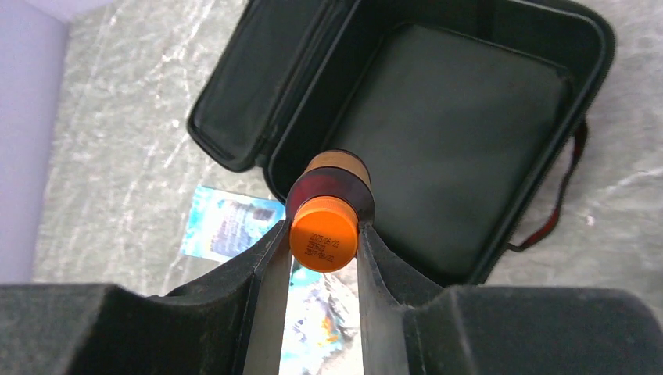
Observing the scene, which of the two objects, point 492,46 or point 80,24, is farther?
point 80,24

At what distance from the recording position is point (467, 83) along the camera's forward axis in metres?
0.353

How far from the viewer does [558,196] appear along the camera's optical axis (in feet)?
0.930

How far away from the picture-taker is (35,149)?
64.6 centimetres

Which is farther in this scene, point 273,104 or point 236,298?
point 273,104

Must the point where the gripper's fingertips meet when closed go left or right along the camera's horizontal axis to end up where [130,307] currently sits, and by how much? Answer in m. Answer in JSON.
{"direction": "left", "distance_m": 0.019}

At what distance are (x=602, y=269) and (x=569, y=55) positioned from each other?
0.189 meters

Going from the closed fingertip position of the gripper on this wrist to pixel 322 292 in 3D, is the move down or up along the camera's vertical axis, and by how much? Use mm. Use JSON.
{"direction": "down", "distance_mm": 99}

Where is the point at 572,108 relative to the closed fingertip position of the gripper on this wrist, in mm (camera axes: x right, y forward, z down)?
(177, 96, -75)

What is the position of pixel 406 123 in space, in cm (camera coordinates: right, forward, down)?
(7.5, 37.2, -6.8)

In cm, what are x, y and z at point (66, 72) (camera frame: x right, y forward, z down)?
(-54.0, 66.6, -22.6)

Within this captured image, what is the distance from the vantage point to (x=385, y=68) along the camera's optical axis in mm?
393

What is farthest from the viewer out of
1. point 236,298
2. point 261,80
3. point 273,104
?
point 261,80

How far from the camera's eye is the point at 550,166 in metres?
0.240

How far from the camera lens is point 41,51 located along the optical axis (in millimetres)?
666

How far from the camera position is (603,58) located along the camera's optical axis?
0.242 metres

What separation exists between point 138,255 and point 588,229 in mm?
568

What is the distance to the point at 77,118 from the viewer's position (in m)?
0.628

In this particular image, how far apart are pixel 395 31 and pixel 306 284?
310mm

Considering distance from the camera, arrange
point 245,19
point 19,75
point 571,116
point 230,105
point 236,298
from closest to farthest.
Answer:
1. point 236,298
2. point 571,116
3. point 230,105
4. point 245,19
5. point 19,75

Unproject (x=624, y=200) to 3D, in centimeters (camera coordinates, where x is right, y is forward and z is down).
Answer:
(24.9, 29.1, 1.3)

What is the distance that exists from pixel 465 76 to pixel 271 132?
0.689 ft

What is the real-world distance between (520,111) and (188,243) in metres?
0.440

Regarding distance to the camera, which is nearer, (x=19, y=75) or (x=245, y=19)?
(x=245, y=19)

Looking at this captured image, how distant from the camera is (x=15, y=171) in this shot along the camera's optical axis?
24.33 inches

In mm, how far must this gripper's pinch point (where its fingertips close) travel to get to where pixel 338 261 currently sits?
17

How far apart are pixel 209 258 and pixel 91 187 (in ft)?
0.977
